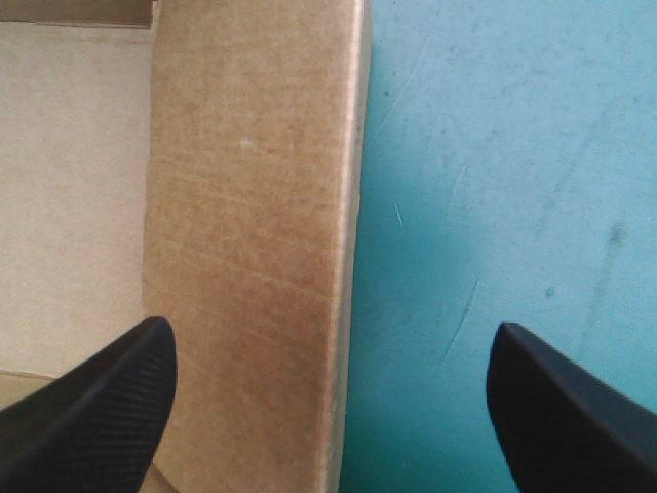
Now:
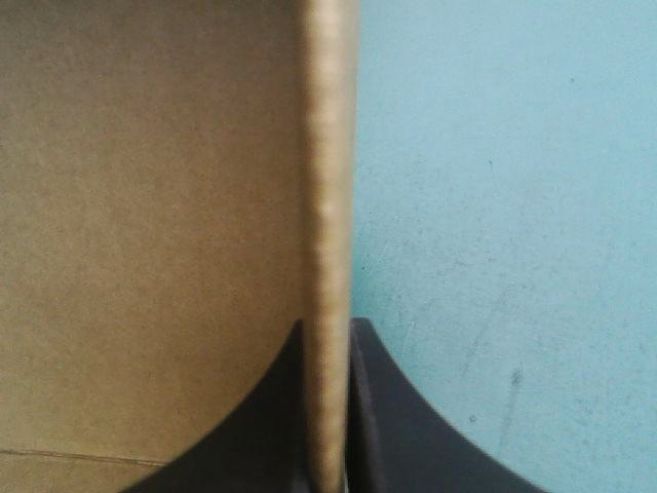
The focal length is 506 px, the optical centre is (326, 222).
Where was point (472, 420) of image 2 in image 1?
[550, 294]
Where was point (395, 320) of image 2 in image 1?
[438, 167]
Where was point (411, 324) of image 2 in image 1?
[460, 170]
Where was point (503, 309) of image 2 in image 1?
[603, 136]
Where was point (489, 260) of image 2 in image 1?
[584, 61]
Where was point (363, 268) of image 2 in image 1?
[387, 94]
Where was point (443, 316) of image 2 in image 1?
[510, 155]
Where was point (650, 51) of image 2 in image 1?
out of view
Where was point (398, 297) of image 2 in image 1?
[441, 132]
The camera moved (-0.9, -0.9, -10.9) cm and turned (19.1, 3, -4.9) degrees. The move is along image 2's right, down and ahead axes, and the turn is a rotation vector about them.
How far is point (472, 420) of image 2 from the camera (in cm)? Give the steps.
In image 1: (550, 294)
Lens distortion: small
With the camera's turn undone = (550, 294) rotated by (-19.1, -3, 4.9) degrees = (528, 499)
Shift in y = 499 - 420 = 79 px
Pixels from centre = 499 - 222 = 277 px
Depth = (focal length * move down - pixels from centre * move ahead) / shift = (506 * (-0.9) - 277 * (-10.9)) / 79 = (-455.4 - (-3019.3)) / 79 = 2563.9 / 79 = 32.5 cm
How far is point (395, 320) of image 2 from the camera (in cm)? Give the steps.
In image 1: (438, 167)
Lens distortion: small
With the camera's turn undone = (438, 167) rotated by (-19.1, -3, 4.9) degrees = (410, 346)
Shift in y = 346 - 320 = 26 px
Pixels from centre = 346 - 222 = 124 px
Depth = (focal length * move down - pixels from centre * move ahead) / shift = (506 * (-0.9) - 124 * (-10.9)) / 26 = (-455.4 - (-1351.6)) / 26 = 896.2 / 26 = 34.5 cm
